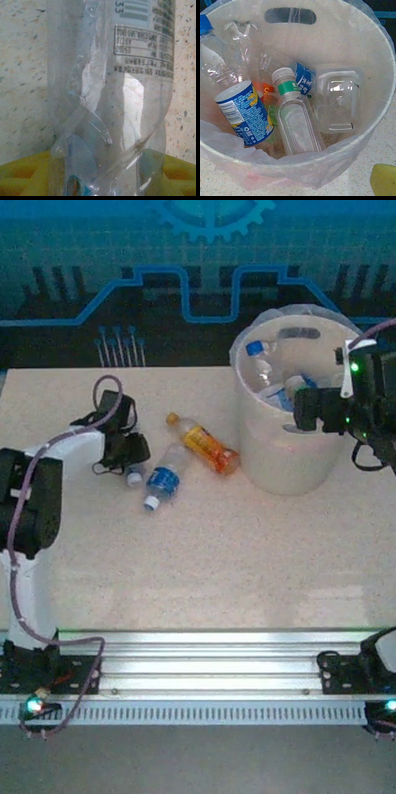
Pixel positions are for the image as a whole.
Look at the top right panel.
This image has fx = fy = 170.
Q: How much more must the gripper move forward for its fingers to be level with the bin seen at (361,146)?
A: 0.058 m
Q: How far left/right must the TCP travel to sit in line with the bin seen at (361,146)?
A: 0.071 m right
